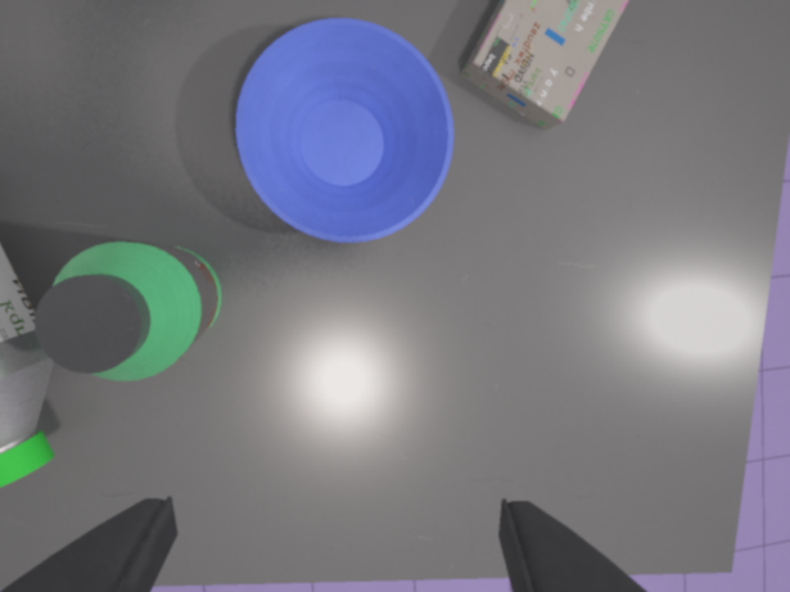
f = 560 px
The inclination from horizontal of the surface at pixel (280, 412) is 0°.
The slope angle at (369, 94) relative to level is 42°.
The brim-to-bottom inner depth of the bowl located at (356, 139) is 2.6cm.
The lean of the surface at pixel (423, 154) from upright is 47°.
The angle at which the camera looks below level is 78°.
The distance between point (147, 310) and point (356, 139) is 15.8cm.
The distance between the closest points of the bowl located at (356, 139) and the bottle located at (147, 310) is 4.2cm.
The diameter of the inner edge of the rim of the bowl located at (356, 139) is 9.9cm.
